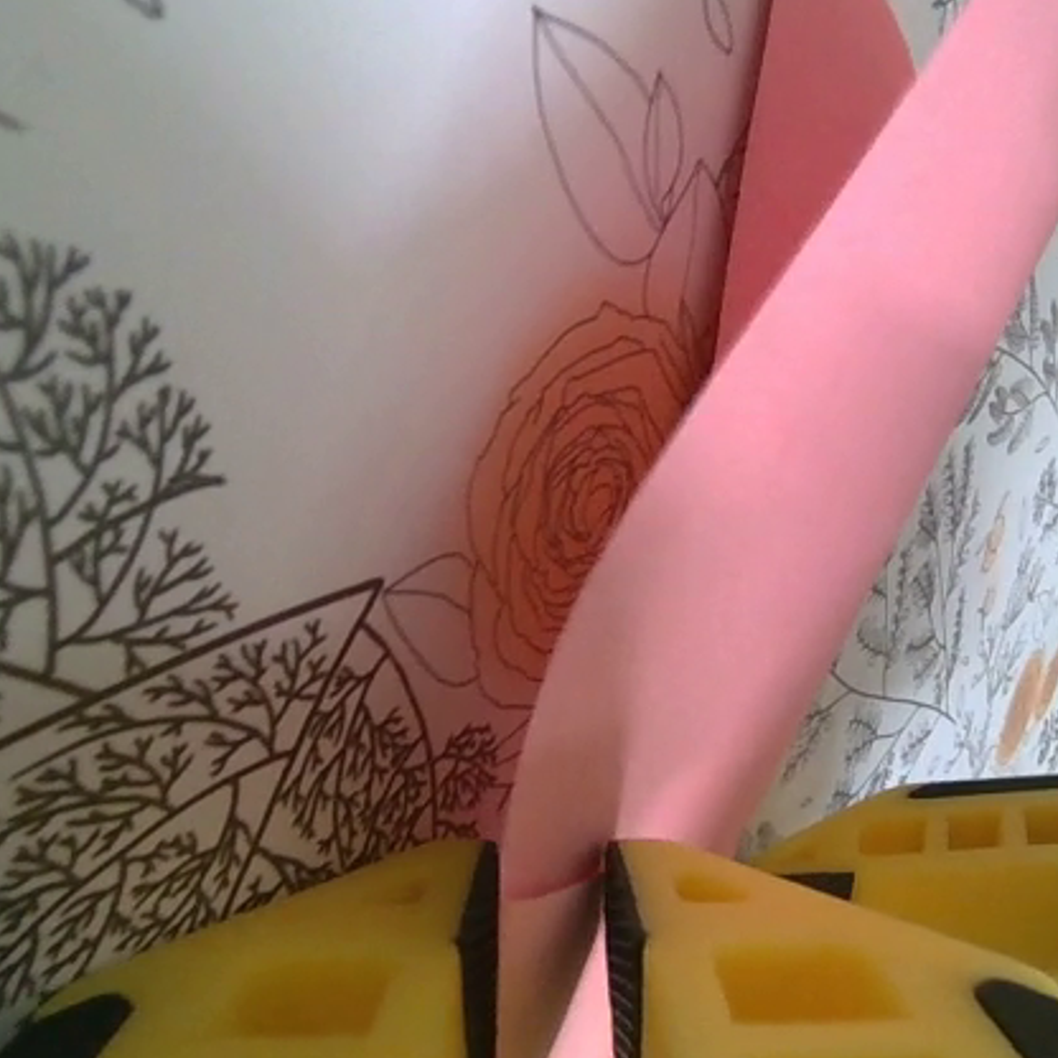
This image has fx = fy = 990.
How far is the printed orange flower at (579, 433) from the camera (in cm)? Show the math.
Physical size ≈ 3.5 cm
Edges: (473, 637), (642, 315)
Size in pixels = √((642 - 473)² + (637 - 315)²) = 364 px
Depth = focal length · physical size / size in pixels = 990 · 3.5 / 364 = 9.5 cm
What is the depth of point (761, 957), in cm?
6.9
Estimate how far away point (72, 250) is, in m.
0.054
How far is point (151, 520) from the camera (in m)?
0.062
